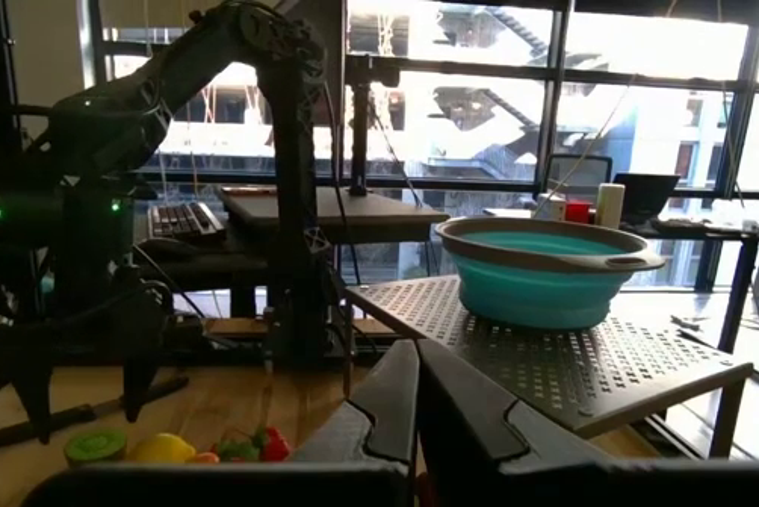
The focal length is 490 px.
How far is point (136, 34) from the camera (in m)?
3.029
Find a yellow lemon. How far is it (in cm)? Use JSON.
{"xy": [162, 448], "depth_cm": 41.3}
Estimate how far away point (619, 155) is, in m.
3.506
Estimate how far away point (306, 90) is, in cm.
55.5
